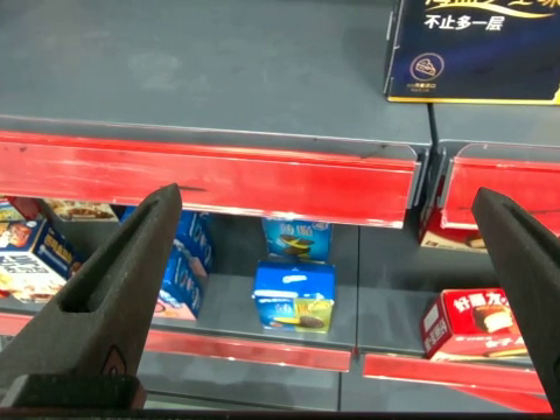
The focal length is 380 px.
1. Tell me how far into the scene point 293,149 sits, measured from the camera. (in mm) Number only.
204
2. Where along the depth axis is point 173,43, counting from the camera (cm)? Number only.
26.4
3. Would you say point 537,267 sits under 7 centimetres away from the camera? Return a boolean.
False
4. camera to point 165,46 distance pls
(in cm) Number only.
26.3
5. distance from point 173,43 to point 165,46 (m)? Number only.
0.006
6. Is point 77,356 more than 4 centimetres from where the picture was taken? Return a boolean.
True
